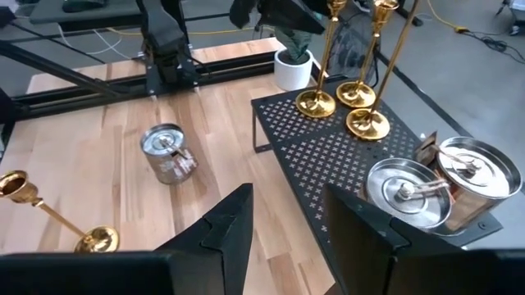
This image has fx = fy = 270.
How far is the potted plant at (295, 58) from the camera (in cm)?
67.9
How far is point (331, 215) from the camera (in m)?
0.093
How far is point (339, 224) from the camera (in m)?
0.087
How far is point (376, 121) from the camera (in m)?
0.419
